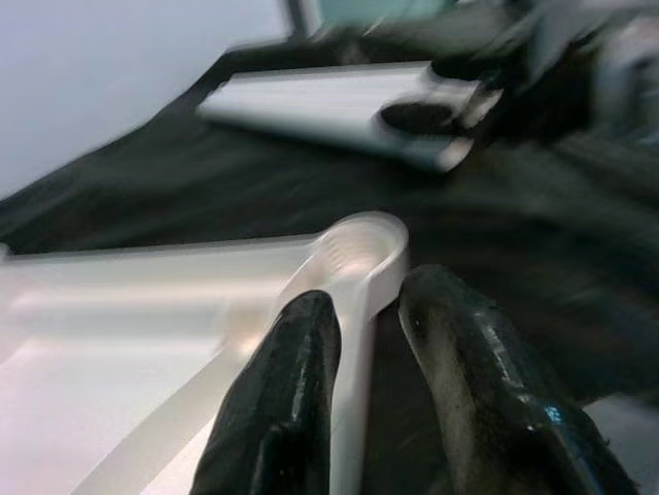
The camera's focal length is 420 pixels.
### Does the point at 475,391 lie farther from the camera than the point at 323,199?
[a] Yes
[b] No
b

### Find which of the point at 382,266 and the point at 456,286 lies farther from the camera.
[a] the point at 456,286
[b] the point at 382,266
b

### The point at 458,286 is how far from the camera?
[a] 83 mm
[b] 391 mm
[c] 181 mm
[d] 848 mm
a

